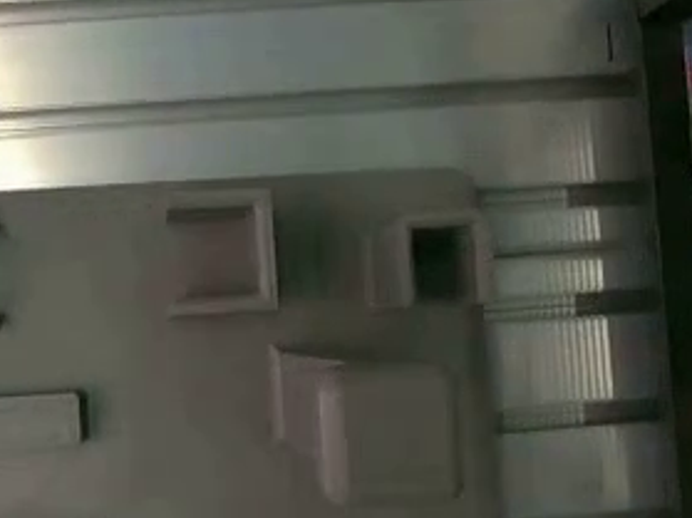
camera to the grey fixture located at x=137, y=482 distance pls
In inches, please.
About 13.0 inches.
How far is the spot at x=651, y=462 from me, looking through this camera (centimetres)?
About 37.4 centimetres.
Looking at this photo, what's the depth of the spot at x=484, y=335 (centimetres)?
About 36.1 centimetres.
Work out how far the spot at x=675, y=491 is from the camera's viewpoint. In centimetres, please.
About 36.0 centimetres.
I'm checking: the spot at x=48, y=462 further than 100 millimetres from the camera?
Yes.
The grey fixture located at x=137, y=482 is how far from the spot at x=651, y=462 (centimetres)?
About 18.4 centimetres.
